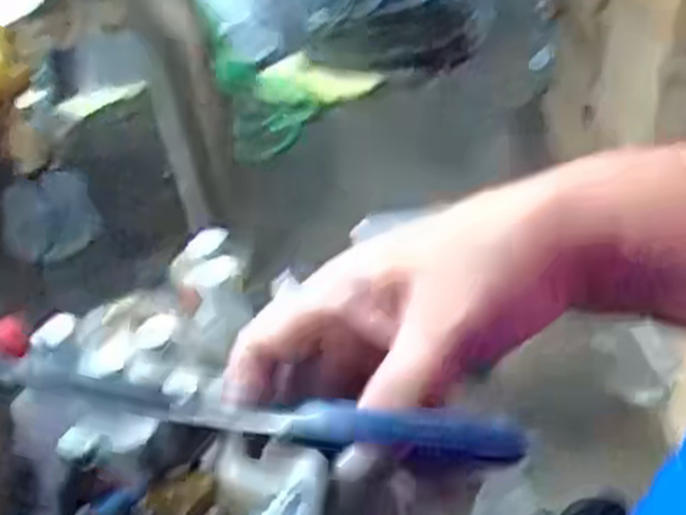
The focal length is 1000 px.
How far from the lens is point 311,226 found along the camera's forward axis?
1.56 m

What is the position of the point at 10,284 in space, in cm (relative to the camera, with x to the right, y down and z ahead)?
(-42.0, 3.4, 125.7)

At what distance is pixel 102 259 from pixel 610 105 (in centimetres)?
70.9

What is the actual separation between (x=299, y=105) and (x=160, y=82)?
467mm

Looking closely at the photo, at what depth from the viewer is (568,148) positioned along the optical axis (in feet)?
4.66

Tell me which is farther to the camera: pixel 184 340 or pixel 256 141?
pixel 256 141

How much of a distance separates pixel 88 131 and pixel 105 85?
0.09m

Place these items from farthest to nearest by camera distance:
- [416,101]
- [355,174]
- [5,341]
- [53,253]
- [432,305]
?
[416,101] → [355,174] → [53,253] → [5,341] → [432,305]

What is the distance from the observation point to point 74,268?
4.136 ft

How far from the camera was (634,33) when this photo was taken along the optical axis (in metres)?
1.24

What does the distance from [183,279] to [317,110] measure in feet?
2.05

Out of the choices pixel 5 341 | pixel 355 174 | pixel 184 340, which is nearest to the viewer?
pixel 5 341

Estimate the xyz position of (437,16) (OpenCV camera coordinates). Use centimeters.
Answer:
(16.4, -41.7, 173.5)

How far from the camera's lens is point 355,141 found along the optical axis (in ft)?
4.85

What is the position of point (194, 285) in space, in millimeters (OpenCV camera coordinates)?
(-147, 28, 990)

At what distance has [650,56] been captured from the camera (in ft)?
4.20

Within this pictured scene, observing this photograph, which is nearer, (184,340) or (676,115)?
(184,340)

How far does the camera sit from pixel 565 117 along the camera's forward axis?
1.37m

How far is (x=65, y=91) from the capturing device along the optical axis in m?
1.56

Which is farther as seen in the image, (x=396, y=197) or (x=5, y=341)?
(x=396, y=197)

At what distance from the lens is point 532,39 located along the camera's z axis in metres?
1.61

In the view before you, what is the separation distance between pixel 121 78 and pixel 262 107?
0.729 ft

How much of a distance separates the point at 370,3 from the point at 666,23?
22.94 inches
